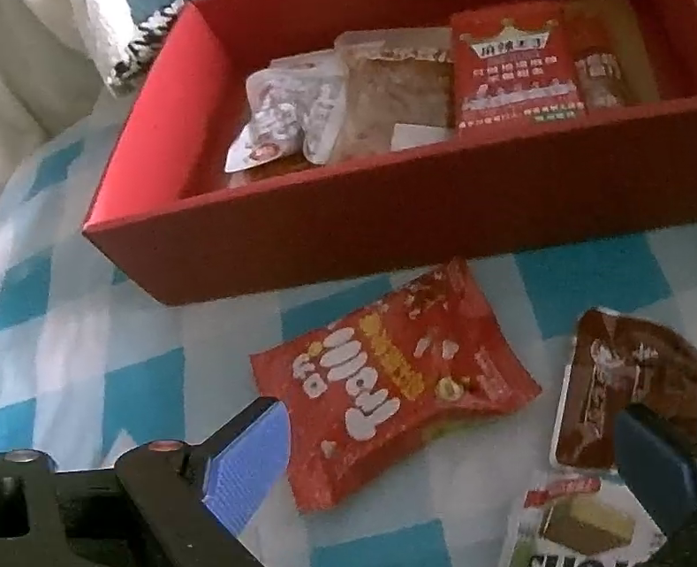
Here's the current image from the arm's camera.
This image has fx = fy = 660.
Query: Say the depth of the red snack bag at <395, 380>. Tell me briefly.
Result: Maybe 25.1 centimeters.
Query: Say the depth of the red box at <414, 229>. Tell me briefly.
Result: Maybe 26.9 centimeters.
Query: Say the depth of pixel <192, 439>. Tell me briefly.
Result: Maybe 29.4 centimeters.
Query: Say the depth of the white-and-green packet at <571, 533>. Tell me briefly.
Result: Maybe 19.5 centimeters.
